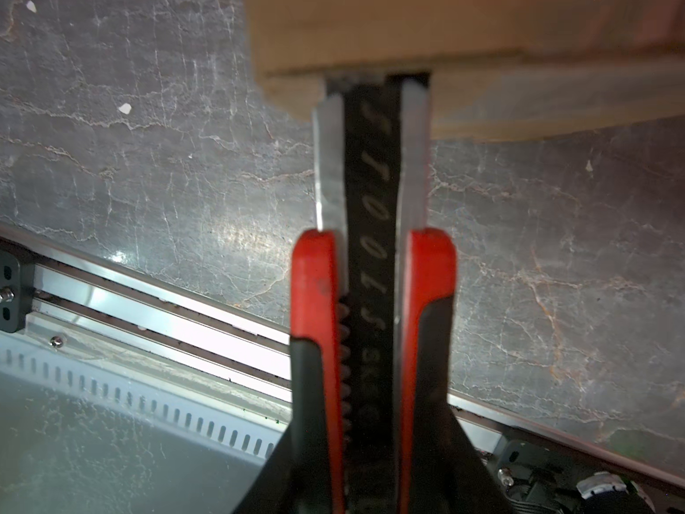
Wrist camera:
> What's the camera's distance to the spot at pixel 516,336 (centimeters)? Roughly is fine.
The depth of the spot at pixel 516,336 is 22 centimeters.
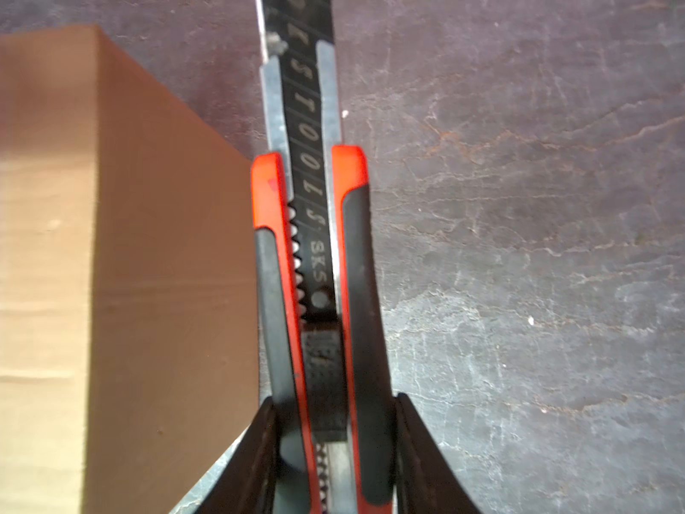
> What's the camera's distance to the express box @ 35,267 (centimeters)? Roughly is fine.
The depth of the express box @ 35,267 is 12 centimeters.
